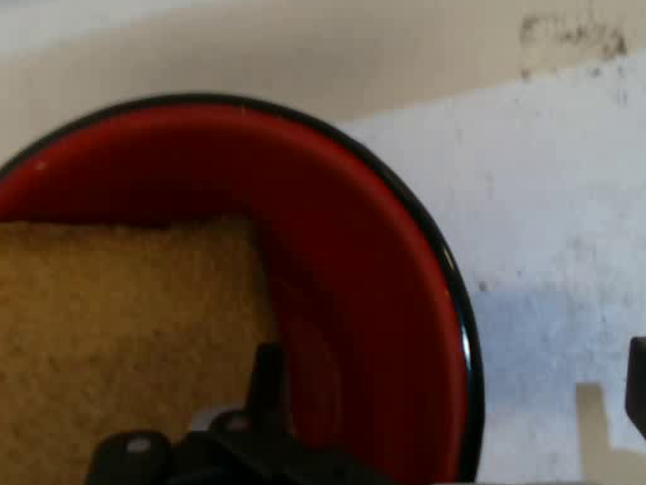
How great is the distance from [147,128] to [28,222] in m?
0.044

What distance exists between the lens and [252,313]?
21.4 centimetres

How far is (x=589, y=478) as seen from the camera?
22.3 cm

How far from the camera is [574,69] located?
25.1 cm

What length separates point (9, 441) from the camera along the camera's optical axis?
18.5 centimetres

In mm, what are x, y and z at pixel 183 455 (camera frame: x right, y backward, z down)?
(-23, -127, 35)

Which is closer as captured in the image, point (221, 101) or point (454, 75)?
point (221, 101)

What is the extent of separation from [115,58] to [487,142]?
0.139 metres

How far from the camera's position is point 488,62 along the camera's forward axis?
25.7 cm

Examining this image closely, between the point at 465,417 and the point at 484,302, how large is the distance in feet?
0.208

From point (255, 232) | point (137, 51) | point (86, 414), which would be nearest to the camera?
point (86, 414)

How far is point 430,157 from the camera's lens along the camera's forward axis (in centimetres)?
25.3

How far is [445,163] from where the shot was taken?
0.826 ft

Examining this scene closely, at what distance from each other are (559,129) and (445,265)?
8.5 centimetres

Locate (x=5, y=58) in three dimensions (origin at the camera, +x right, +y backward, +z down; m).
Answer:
(-0.121, -0.292, -0.070)

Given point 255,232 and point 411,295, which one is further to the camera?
point 255,232

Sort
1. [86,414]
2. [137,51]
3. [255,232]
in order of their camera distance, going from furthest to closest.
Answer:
1. [137,51]
2. [255,232]
3. [86,414]

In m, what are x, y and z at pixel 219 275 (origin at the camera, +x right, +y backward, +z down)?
(-0.029, -0.215, 0.009)

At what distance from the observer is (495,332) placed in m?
0.237

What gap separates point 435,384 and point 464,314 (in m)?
0.020

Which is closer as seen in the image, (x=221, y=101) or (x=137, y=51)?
(x=221, y=101)

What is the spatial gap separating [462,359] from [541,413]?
0.192 feet

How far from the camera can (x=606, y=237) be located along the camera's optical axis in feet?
0.779
